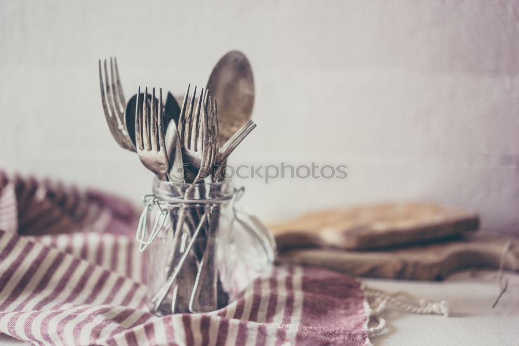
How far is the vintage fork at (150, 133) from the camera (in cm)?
41.1
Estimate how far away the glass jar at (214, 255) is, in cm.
45.8
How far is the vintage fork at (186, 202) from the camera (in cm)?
41.2
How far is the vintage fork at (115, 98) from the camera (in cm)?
45.5
